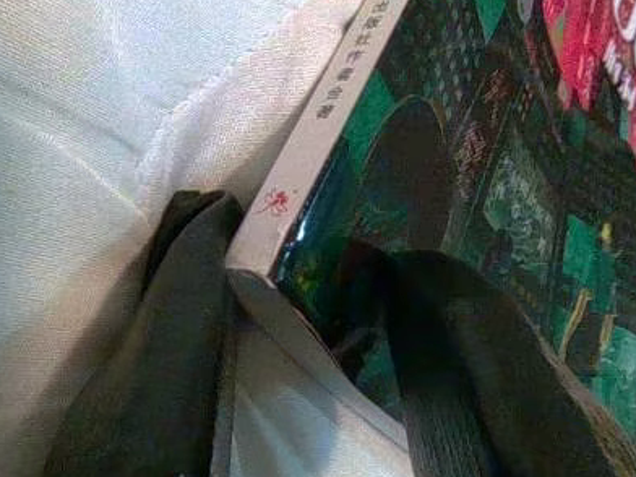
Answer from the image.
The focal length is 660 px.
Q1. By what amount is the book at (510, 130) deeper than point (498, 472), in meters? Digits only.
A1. 0.070

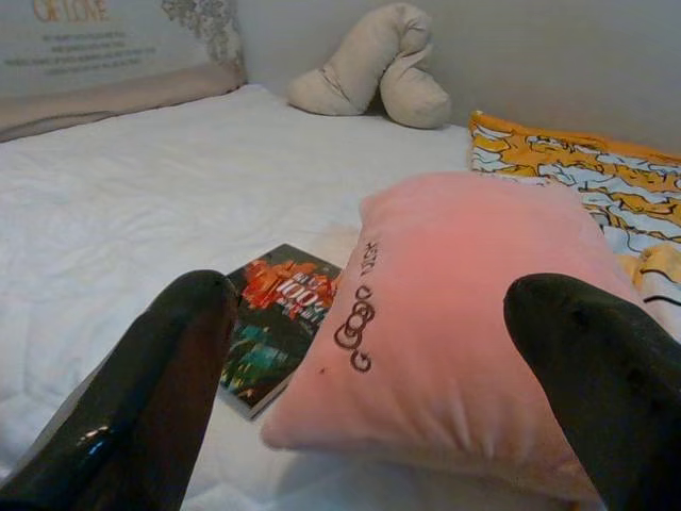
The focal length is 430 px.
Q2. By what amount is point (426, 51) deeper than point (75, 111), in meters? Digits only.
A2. 0.265

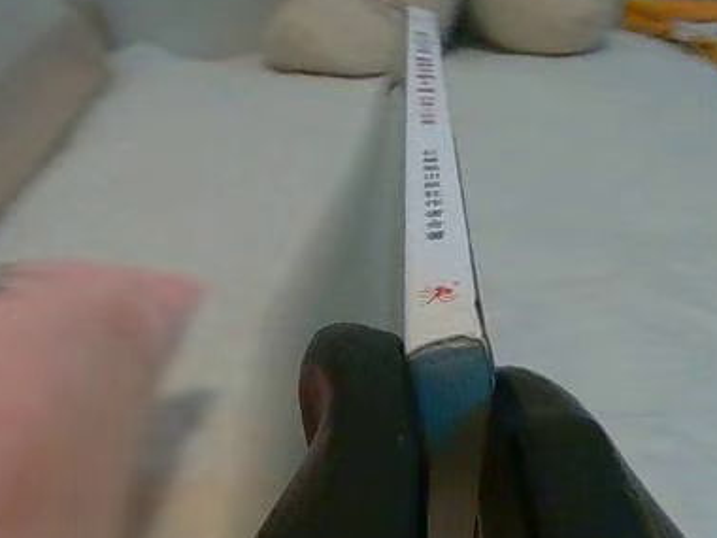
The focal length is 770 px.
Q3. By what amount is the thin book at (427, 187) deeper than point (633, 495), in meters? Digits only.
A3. 0.069

